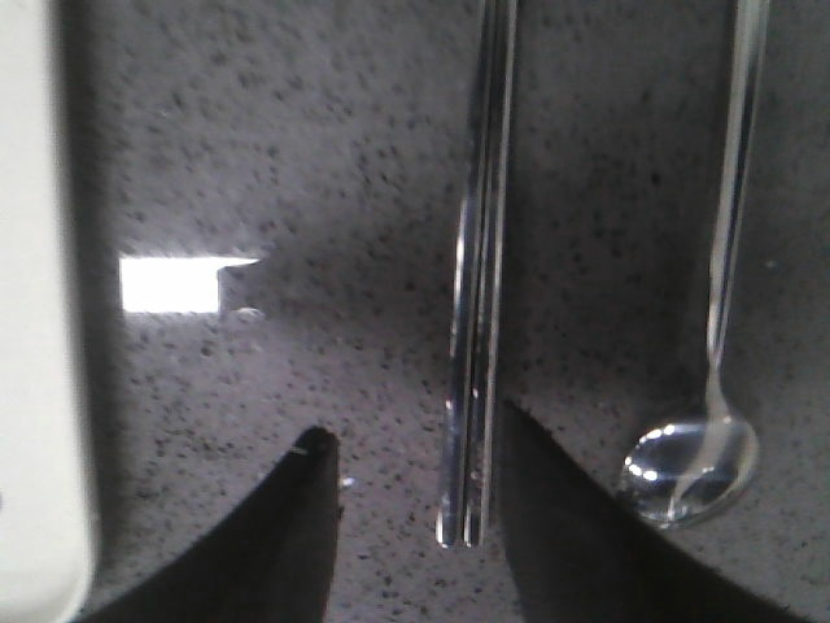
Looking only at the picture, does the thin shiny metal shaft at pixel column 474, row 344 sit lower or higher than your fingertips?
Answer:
higher
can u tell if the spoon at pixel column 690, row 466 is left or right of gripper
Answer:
right
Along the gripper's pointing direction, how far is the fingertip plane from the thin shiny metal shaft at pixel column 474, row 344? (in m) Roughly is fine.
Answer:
around 0.06 meters
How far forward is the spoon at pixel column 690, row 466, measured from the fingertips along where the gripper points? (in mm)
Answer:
around 56 millimeters
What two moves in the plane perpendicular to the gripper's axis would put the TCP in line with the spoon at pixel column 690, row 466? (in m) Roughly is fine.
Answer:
right 0.08 meters, down 0.04 meters
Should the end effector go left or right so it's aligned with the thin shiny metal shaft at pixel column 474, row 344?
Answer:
right
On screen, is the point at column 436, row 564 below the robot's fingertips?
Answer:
yes
